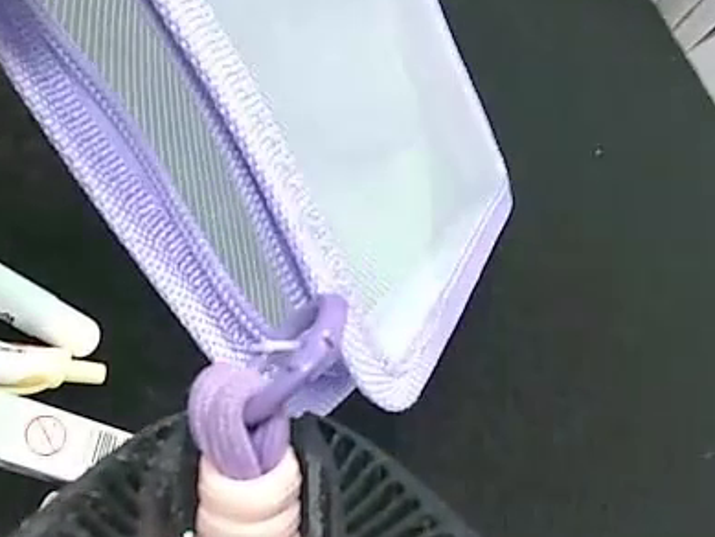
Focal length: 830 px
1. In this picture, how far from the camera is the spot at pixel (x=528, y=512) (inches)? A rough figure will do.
11 inches.
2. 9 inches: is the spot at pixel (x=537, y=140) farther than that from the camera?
Yes.
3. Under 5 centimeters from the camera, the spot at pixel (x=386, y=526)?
No.
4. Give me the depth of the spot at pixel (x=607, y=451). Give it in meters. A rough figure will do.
0.31 meters.
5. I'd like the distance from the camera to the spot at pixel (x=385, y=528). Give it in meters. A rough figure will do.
0.10 meters.
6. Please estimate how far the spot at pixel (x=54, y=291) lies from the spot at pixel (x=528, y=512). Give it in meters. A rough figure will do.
0.17 meters.
